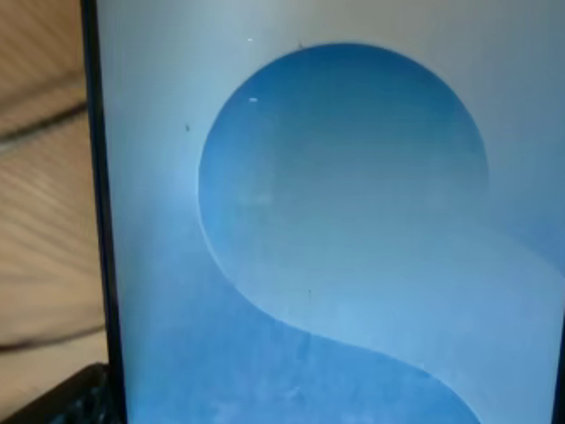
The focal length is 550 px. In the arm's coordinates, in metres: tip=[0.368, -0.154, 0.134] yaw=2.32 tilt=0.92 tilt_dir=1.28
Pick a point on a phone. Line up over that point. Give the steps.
Phone: at (348, 44)
Where the gripper would land: (341, 399)
Offset right in the image: about 0.023 m
Offset up in the image: about 0.043 m
Image right, in the arm's axes = (cos(yaw), sin(yaw)) = (cos(2.32), sin(2.32)) = (-0.681, 0.732)
Image up, in the arm's axes = (-sin(yaw), cos(yaw)) = (-0.732, -0.681)
Move = offset right * image right + offset up * image up = 0.023 * (-0.681, 0.732) + 0.043 * (-0.732, -0.681) = (-0.047, -0.012) m
New position = tip + move = (0.368, -0.154) + (-0.047, -0.012) = (0.321, -0.166) m
Length of the move = sqrt((-0.047)^2 + (-0.012)^2) = 0.049 m
Already lined up (within 0.02 m)? 0.049 >= 0.02, so no
